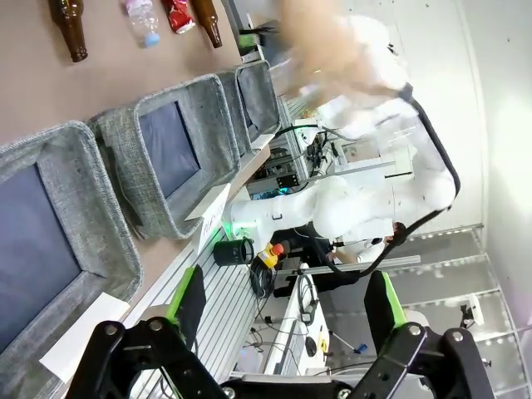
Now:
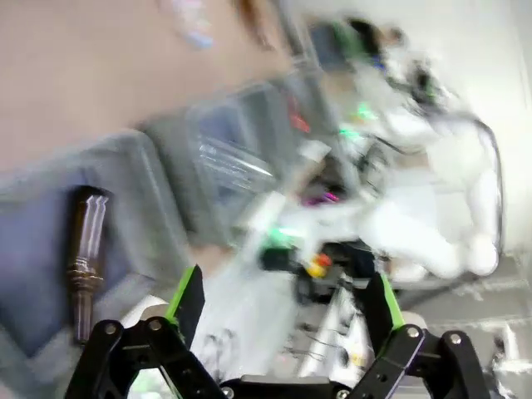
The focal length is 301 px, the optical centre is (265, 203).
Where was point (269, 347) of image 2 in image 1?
[231, 342]
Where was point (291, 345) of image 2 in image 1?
[254, 339]
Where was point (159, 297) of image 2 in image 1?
[110, 294]
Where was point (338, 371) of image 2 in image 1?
[306, 360]
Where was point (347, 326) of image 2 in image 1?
[308, 316]
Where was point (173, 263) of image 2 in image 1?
[123, 259]
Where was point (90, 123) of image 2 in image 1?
[35, 118]
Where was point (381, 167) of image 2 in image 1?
[333, 158]
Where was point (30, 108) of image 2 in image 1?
out of view
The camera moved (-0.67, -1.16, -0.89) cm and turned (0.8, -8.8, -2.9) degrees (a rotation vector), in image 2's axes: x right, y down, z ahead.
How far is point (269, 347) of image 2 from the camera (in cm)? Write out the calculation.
Match in image 1: (231, 342)
Lens distortion: too large to triangulate
Depth by eye: about 91.6 cm
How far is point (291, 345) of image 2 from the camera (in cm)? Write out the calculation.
Match in image 1: (254, 339)
Lens distortion: too large to triangulate
Depth by eye: about 100.2 cm
